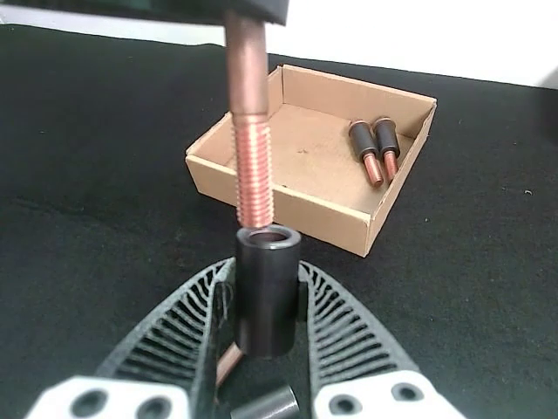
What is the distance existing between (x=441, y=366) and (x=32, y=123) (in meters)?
0.476

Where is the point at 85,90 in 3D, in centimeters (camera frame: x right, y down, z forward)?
(-23.5, -14.0, 49.5)

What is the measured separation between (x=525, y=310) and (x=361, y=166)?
6.51 inches

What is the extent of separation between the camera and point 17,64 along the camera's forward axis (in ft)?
1.865

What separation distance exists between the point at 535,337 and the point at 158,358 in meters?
0.240

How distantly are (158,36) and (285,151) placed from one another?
28.8 centimetres

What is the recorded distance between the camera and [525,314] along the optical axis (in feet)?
0.816

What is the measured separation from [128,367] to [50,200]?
1.102ft

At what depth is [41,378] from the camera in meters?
0.252

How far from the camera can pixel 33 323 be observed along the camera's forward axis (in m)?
0.280

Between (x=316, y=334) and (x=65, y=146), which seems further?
(x=65, y=146)

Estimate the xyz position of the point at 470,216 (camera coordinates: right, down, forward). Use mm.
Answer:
(151, 10, 307)

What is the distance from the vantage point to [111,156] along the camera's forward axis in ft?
1.320

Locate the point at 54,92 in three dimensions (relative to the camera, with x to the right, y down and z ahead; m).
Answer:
(-0.276, -0.138, 0.498)

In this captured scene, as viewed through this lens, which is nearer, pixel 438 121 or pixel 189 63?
pixel 438 121

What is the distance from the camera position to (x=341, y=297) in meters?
0.110

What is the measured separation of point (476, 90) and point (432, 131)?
0.296 ft

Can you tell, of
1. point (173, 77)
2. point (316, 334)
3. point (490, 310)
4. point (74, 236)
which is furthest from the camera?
point (173, 77)

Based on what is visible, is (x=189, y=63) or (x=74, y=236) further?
(x=189, y=63)

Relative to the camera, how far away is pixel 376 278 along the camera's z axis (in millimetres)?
280

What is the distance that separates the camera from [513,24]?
0.382m

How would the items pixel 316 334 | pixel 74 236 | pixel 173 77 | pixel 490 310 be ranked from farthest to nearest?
pixel 173 77 > pixel 74 236 > pixel 490 310 > pixel 316 334

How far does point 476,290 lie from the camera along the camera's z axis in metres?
0.264
